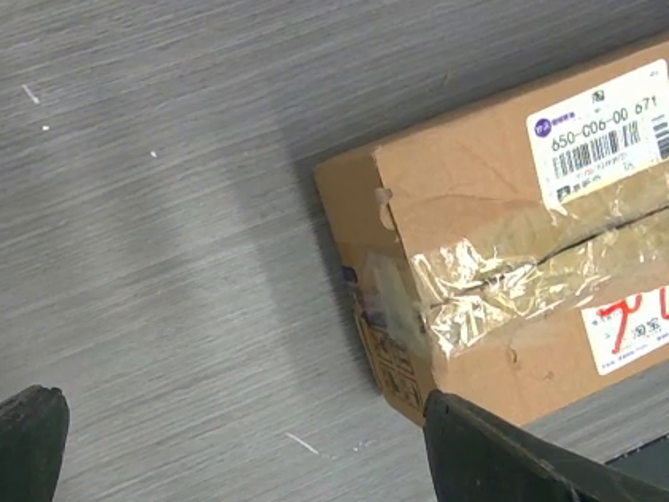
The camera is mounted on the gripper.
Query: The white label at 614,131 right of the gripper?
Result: Yep.
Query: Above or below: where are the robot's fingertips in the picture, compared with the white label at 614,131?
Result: Below.
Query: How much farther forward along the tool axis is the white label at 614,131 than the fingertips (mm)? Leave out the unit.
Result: 164
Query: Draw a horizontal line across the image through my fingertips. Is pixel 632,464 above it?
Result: Nope.
